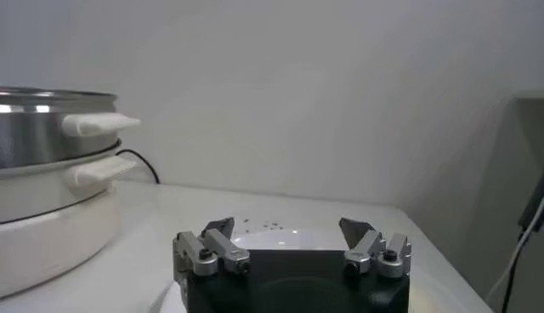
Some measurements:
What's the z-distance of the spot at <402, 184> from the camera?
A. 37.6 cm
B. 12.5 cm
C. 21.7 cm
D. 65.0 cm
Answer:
D
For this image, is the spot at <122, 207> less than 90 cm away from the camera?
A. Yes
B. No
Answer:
A
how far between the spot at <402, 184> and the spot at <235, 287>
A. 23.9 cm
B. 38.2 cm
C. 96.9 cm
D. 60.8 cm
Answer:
D
